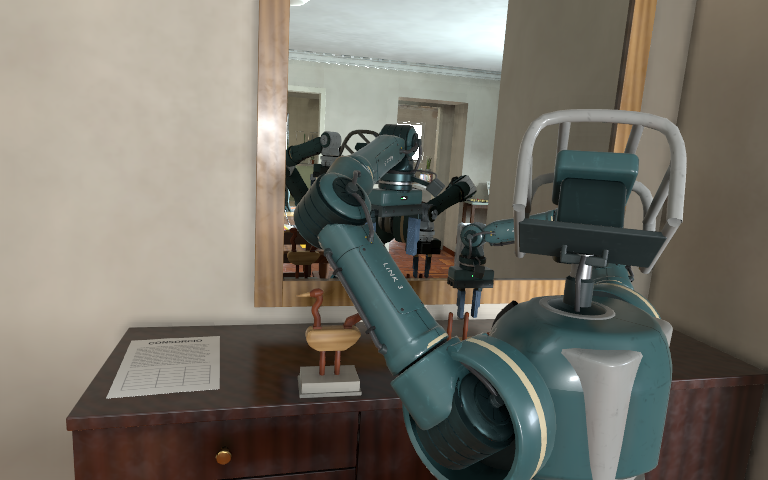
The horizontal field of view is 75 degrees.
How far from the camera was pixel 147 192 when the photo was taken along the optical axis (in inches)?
50.84

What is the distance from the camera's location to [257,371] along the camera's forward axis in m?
1.133

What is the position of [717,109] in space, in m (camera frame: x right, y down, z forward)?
(0.979, -0.383, 1.478)

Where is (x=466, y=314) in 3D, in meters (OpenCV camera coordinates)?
(0.217, 0.196, 1.322)

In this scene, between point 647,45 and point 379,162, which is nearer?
point 379,162

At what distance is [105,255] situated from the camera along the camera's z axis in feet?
4.253

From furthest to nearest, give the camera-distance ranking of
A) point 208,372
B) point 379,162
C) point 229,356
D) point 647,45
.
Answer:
point 647,45, point 229,356, point 208,372, point 379,162

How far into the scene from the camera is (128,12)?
3.954 ft

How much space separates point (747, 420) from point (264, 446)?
1.239m

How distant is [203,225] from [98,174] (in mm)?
277

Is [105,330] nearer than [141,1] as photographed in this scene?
No

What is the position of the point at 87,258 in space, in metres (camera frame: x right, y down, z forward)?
(-0.759, 0.047, 1.288)

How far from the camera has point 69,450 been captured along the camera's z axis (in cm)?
136.9

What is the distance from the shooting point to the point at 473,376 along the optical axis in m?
0.570

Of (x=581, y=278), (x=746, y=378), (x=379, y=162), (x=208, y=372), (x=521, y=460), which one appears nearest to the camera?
(x=521, y=460)

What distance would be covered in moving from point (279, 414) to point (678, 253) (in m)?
1.333

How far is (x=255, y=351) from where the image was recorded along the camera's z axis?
4.066 feet

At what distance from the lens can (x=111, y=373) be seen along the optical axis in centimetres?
108.1

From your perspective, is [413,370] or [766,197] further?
[766,197]

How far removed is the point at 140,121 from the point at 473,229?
2.867 ft

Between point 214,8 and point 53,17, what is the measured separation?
362 mm

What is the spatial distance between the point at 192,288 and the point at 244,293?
137 millimetres

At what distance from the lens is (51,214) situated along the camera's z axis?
4.098 ft
